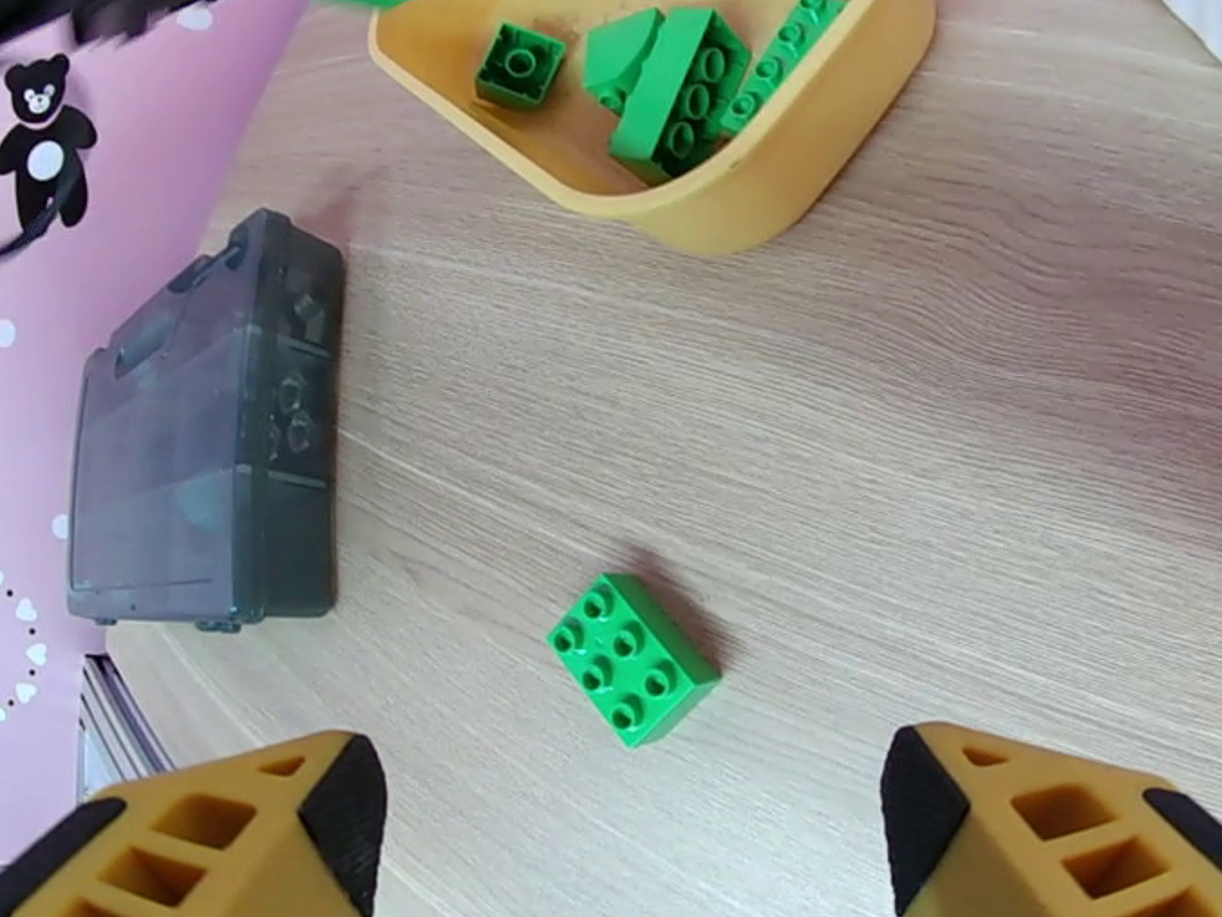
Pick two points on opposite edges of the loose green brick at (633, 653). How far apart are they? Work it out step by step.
Real size: about 3.6 cm
Edges: (586, 694), (673, 620)
Apparent size = sqrt((673 - 586)^2 + (694 - 620)^2) = 114 px
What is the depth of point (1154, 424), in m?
0.17
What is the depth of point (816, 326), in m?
0.23
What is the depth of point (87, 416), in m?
0.45
